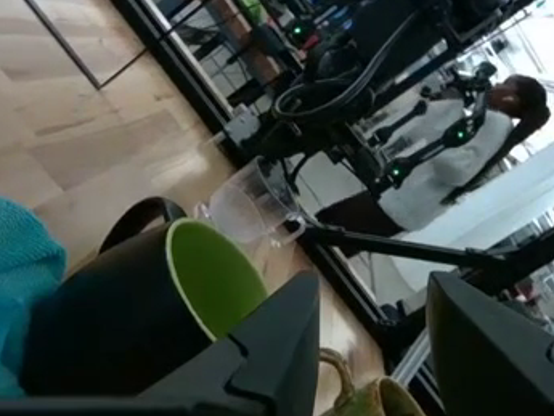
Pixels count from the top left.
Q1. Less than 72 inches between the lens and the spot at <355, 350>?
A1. Yep

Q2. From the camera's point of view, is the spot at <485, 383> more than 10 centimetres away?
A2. Nope

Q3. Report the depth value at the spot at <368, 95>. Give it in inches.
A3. 18.5 inches

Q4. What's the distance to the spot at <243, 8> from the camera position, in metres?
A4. 1.774 metres

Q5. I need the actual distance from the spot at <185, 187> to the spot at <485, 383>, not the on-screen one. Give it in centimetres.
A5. 52.0 centimetres

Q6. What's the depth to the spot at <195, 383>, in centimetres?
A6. 6.3 centimetres

